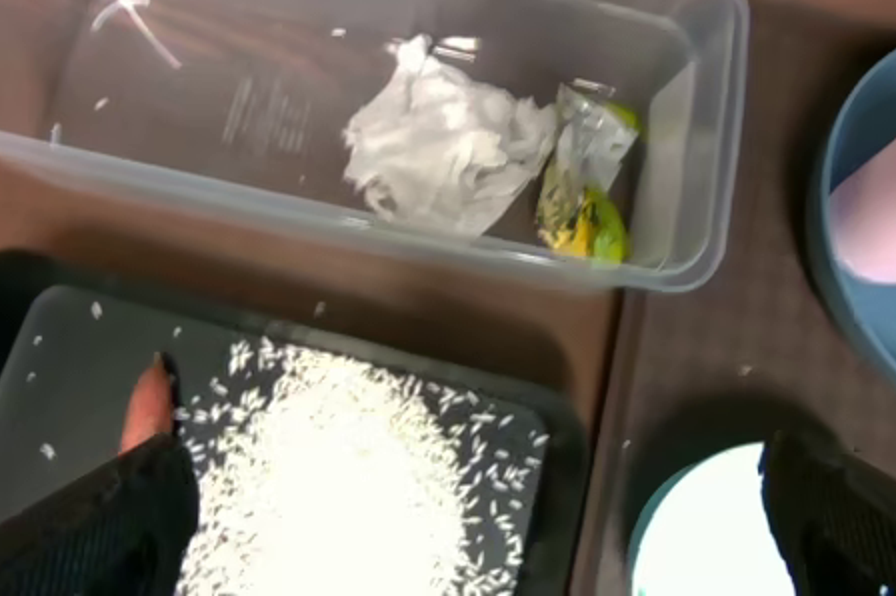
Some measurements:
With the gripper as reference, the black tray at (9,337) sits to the left.
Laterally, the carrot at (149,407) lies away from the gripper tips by 5.5 inches to the left.
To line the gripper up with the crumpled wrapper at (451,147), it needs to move 0.4 inches to the left.
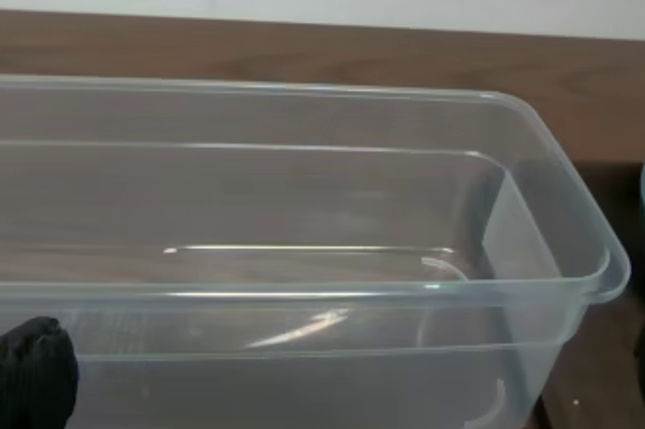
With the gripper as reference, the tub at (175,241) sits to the left.
